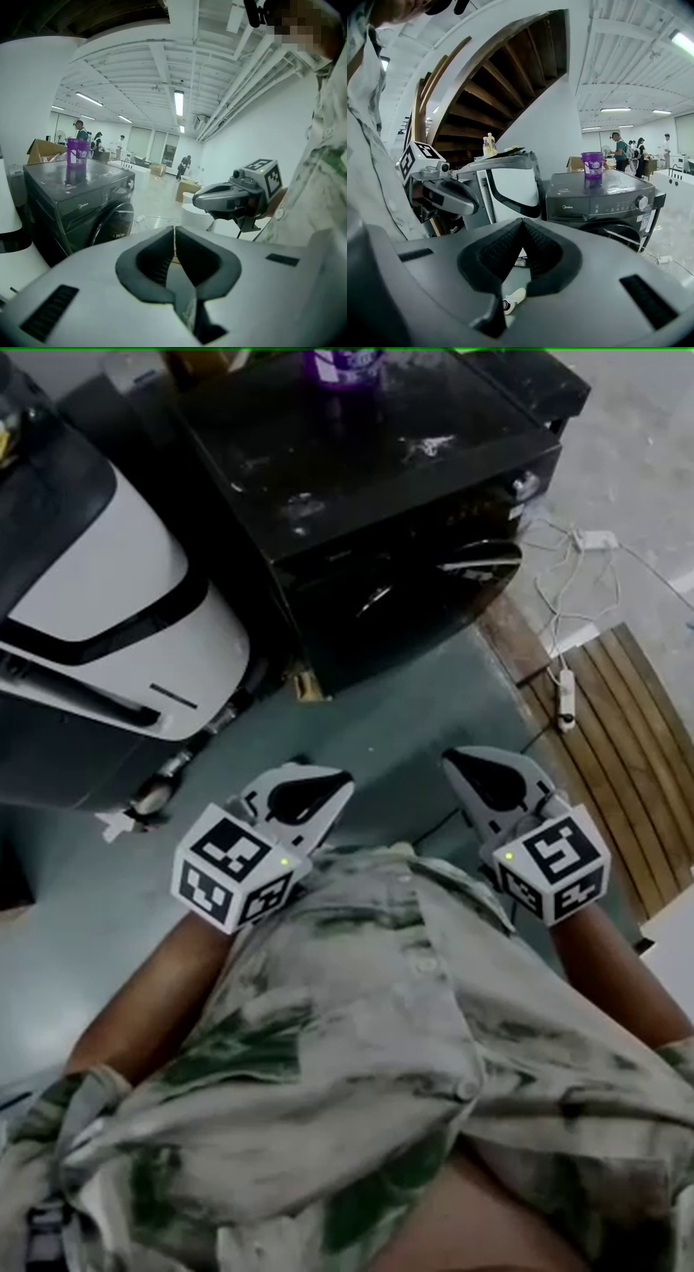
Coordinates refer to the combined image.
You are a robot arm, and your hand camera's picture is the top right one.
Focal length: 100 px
Which is closer: the surface at (570, 102), the surface at (474, 110)?
The surface at (474, 110), by the look of it.
Work out how far the surface at (490, 153) is from the camera's viewpoint.
Somewhere near 0.90 m.
How much distance separates the camera from the surface at (525, 130)?
It's about 1.85 m away.
